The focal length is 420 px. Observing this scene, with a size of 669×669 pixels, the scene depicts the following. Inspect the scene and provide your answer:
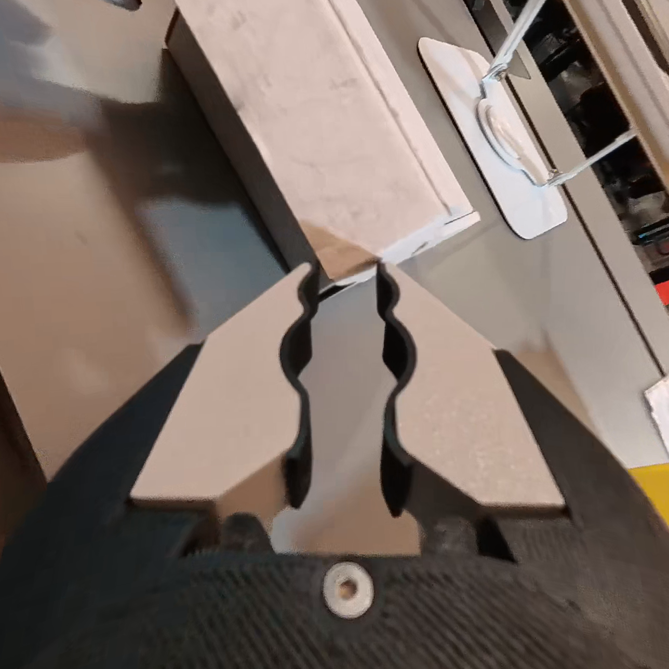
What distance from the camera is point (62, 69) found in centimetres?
17.1

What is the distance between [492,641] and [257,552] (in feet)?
0.099

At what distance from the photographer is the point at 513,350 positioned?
320 mm

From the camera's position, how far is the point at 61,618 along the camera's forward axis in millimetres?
55

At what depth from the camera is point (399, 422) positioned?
0.253 feet

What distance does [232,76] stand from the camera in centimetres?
13.7

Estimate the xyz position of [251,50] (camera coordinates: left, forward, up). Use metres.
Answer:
(0.028, 0.138, 0.099)

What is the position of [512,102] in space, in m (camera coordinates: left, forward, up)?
(-0.228, 0.496, 0.297)

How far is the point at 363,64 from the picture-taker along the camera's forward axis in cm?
14.2

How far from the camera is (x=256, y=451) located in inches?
2.88

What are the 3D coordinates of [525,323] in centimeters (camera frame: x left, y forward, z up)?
(-16.1, 34.2, 1.2)

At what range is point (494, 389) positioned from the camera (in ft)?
0.271

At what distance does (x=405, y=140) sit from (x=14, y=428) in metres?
0.163

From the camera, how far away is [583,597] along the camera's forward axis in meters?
0.054

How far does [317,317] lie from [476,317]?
14.2 centimetres
